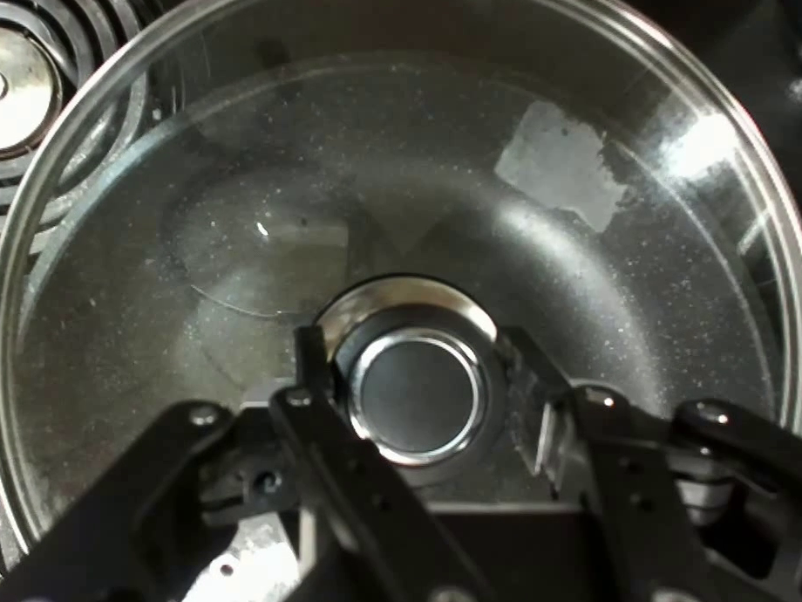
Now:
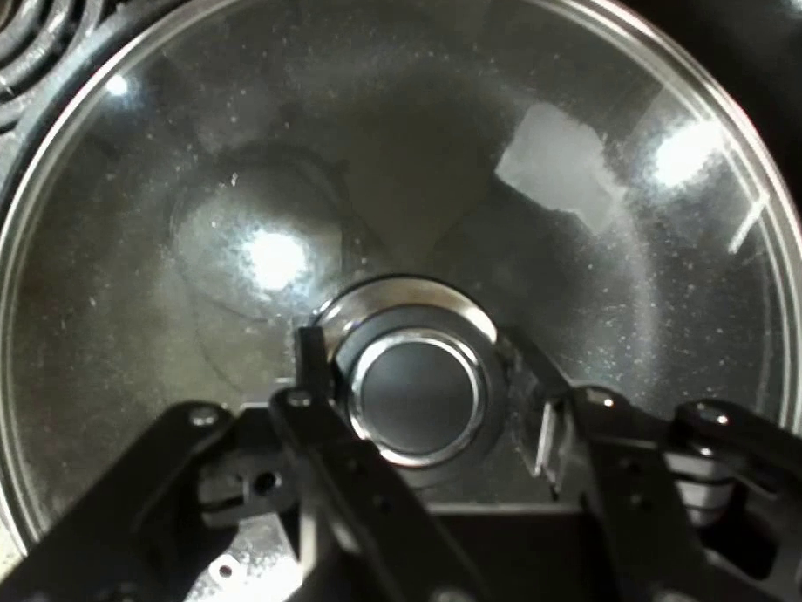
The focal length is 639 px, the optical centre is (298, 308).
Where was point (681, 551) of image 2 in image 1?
on the gripper
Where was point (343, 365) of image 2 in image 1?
moved
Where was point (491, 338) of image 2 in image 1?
moved
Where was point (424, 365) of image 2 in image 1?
moved
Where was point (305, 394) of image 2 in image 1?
on the gripper
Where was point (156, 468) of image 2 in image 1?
on the gripper
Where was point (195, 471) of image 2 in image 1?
on the gripper
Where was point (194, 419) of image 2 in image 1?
on the gripper
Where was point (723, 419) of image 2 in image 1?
on the gripper
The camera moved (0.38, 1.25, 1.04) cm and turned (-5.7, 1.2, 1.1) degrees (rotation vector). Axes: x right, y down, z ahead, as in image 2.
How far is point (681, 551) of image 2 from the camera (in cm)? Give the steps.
In image 1: it moves with the camera, so can't triangulate
Depth by eye ~ 7.7 cm
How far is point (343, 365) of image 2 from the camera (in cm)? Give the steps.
In image 1: it moved, so can't triangulate
Depth by eye ~ 15.7 cm
